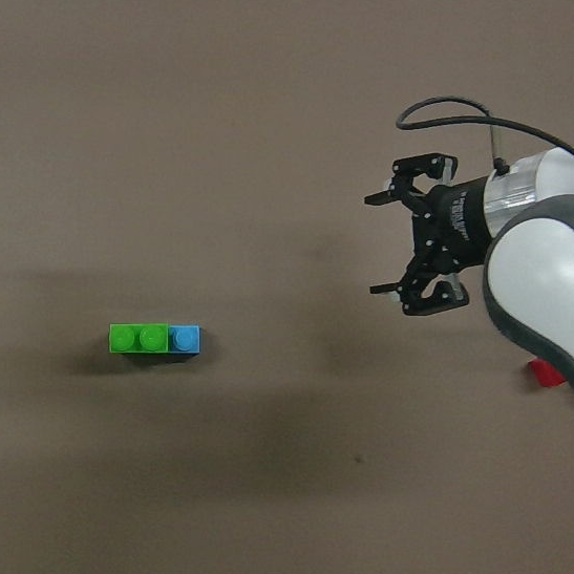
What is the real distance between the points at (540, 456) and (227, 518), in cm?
37.3
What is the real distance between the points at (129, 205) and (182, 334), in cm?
18.2
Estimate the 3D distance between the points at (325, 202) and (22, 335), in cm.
39.6
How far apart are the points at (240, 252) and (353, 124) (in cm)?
21.1
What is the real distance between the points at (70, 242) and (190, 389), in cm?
22.8
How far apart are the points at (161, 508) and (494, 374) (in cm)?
41.9
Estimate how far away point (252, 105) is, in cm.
88.5
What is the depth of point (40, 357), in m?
0.847
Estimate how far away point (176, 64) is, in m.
0.888
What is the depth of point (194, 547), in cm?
81.9
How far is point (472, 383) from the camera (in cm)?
84.5
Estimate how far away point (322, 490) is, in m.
0.834
